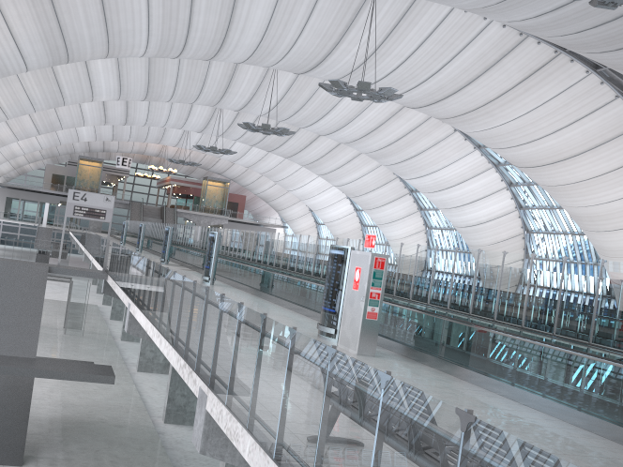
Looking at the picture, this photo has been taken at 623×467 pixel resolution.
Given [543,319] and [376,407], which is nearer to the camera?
[376,407]

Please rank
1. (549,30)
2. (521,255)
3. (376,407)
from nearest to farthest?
1. (376,407)
2. (521,255)
3. (549,30)

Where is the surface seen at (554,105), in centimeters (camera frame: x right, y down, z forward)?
(1340, -705, 4611)

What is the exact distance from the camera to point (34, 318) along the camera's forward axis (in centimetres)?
2328

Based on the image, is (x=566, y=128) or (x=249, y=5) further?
(x=566, y=128)

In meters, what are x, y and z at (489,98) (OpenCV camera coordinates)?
(9.95, -7.53, 46.84)

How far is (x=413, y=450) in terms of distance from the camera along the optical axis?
4274mm

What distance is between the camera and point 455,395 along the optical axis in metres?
11.5

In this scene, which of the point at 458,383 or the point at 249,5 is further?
the point at 249,5

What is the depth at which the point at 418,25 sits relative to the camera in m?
42.0

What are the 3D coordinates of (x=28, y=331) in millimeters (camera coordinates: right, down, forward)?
(-7715, 2675, 22551)

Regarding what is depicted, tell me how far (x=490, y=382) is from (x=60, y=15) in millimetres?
32471

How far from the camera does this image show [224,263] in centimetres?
3277

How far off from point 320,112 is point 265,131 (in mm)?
7909

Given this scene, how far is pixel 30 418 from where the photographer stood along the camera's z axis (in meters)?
26.7

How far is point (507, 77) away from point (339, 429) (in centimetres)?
4197

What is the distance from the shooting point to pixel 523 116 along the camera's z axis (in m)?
47.6

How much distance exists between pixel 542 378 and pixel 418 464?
25.2ft

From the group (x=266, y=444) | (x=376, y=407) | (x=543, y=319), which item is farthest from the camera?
(x=543, y=319)

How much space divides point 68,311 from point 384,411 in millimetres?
44674

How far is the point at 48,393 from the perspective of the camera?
30.9 metres

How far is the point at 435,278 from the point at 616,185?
115 ft

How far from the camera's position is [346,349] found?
15.1 meters
